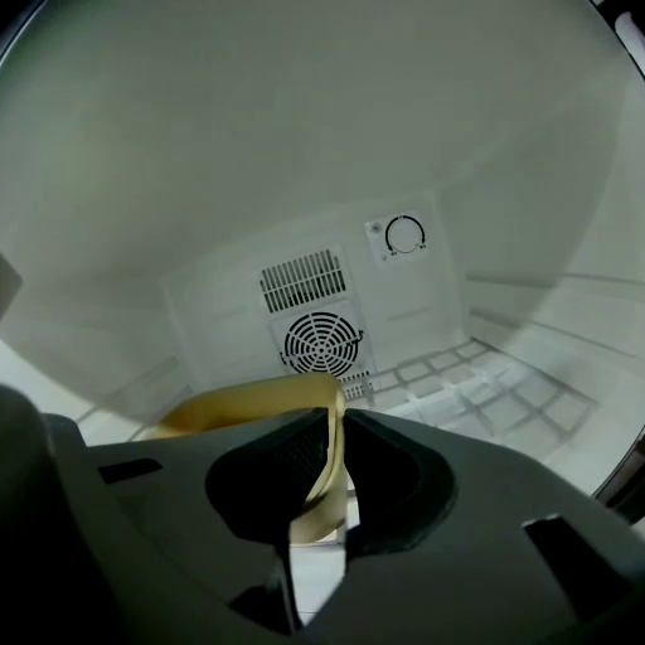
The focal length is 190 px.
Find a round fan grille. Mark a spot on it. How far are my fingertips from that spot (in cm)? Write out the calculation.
Where the fingertips would meet: at (322, 408), depth ≈ 10.7 cm
Round fan grille: at (320, 343), depth ≈ 21.4 cm
Ahead = object depth - fingertip depth = 21.4 - 10.7 = 10.7 cm
Right of the fingertips ≈ -0.9 cm
Down from the fingertips ≈ -2.5 cm
Distance = √(ahead² + right² + down²) = √(10.7² + (-0.9)² + (-2.5)²) = 11.0 cm
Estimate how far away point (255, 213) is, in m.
0.172
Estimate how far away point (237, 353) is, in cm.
21.7
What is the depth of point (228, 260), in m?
0.195
